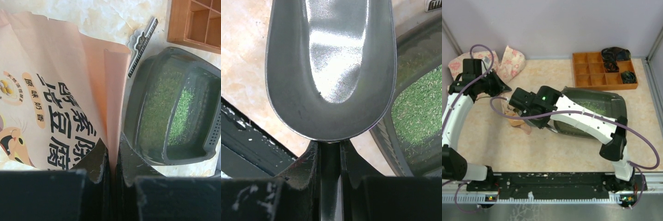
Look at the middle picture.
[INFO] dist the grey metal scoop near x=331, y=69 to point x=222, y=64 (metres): 0.23
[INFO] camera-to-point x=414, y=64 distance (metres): 0.25
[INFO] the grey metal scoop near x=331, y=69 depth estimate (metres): 0.16
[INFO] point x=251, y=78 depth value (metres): 0.33
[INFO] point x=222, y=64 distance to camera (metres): 0.31
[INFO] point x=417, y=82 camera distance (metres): 0.37
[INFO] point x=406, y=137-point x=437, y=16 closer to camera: point x=437, y=16
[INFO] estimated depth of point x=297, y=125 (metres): 0.13
